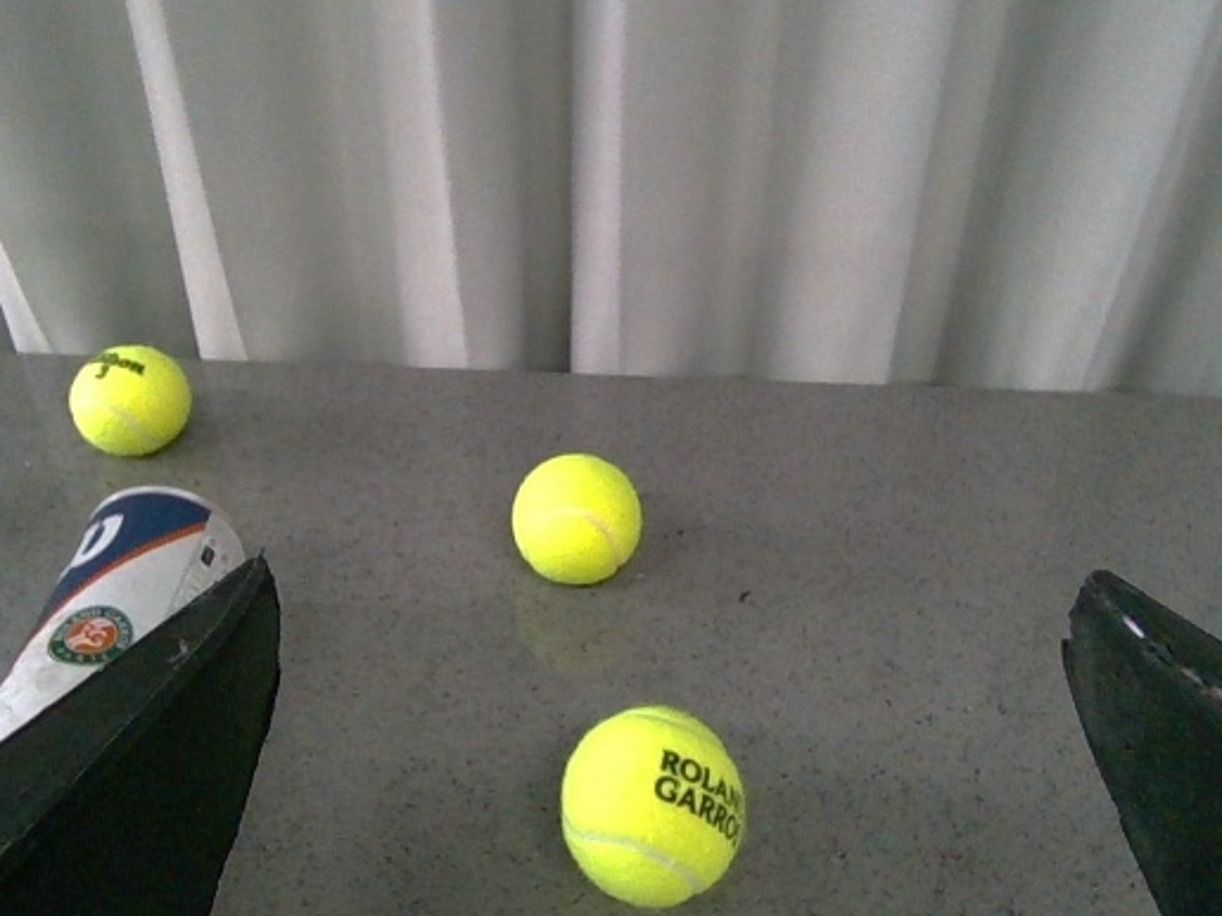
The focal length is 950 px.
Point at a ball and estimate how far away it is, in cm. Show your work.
Pixel: (656, 805)
Opposite edges: (569, 848), (735, 765)
Size in pixels = sqrt((735 - 569)**2 + (848 - 765)**2) = 186 px
Actual size ~ 6.6 cm
Distance = focal length * actual size / size in pixels = 950 * 6.6 / 186 = 33.7 cm
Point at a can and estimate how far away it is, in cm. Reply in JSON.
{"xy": [160, 544], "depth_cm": 42.4}
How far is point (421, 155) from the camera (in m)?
0.62
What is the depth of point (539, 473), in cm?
49.9
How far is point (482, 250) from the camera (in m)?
0.66
